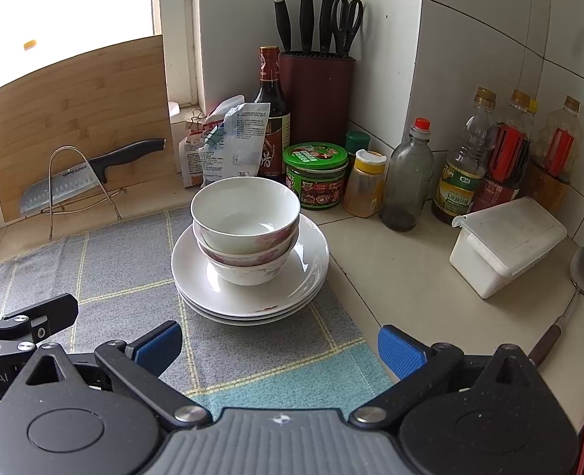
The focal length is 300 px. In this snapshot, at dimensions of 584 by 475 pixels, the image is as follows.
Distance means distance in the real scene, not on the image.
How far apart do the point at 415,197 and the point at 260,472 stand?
0.432 metres

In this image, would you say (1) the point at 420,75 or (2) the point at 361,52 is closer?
(1) the point at 420,75

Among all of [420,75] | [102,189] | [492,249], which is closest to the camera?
[492,249]

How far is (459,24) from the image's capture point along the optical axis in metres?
0.317

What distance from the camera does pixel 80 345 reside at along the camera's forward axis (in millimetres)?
274

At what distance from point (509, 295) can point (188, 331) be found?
1.430 ft

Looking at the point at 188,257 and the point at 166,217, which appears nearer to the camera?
the point at 188,257

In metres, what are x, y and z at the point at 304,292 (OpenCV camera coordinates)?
(0.013, 0.056, 0.309)

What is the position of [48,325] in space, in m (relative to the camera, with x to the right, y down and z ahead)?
(-0.120, 0.042, 0.110)

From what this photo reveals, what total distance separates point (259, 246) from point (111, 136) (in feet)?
1.124

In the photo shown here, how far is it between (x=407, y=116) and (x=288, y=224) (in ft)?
0.869

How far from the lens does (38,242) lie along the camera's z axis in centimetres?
40.4

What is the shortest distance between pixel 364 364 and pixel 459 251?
21.4 cm

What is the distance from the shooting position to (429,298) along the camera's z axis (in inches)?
13.96

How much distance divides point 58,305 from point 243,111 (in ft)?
1.318

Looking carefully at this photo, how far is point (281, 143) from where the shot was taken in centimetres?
49.3

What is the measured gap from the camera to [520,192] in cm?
46.2

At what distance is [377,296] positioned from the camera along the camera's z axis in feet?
1.165

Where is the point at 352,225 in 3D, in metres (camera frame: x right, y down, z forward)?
(0.093, -0.019, 0.460)

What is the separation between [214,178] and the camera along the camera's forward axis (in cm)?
49.8

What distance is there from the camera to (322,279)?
0.312 meters

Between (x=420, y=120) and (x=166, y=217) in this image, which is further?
(x=166, y=217)

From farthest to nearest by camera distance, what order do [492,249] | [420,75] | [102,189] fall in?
[102,189] > [420,75] > [492,249]
